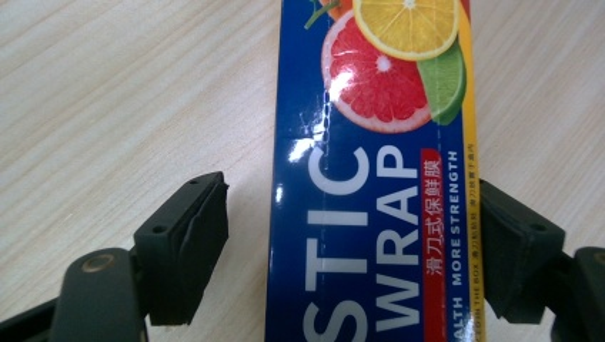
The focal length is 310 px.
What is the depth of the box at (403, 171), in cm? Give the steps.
Actual size ≈ 4.8 cm
Opposite edges: (274, 171), (477, 171)
Size in pixels = 477 − 274 = 203 px
Depth = focal length × actual size ÷ size in pixels = 310 × 4.8 ÷ 203 = 7.3 cm
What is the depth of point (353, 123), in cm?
7.2
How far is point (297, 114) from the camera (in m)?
0.07
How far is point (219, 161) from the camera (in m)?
0.12
